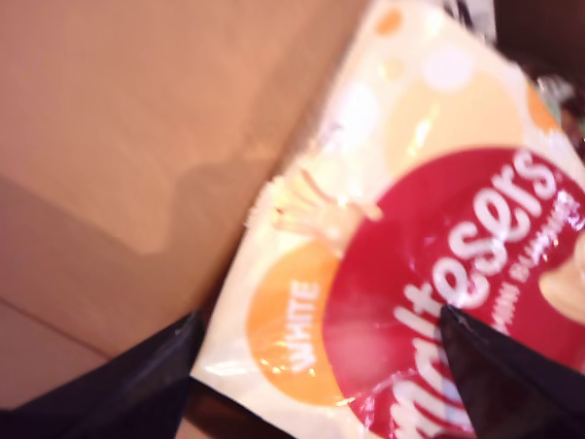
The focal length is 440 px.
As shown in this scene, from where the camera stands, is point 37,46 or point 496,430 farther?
point 37,46

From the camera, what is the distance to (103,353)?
0.453 feet

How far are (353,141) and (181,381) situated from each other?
7.9cm

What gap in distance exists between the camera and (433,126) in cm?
12.2

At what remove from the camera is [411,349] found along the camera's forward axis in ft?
0.399

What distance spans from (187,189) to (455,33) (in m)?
0.094

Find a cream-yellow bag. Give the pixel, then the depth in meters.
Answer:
(396, 232), 0.121 meters

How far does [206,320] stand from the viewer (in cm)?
13.3

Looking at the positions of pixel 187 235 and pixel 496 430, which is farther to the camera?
pixel 187 235

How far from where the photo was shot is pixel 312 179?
12.1cm

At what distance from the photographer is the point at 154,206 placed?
5.74 inches

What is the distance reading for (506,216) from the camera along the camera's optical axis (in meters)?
0.122

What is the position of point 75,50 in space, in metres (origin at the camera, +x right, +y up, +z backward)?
(-0.070, 0.055, -0.146)

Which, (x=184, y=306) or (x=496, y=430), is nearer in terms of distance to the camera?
(x=496, y=430)

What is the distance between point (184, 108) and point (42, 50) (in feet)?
0.155

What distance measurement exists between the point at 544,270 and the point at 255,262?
0.083m

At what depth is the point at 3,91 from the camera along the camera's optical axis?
14.2 centimetres

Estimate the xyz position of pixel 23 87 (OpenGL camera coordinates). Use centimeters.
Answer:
(-8.5, 4.2, -14.3)
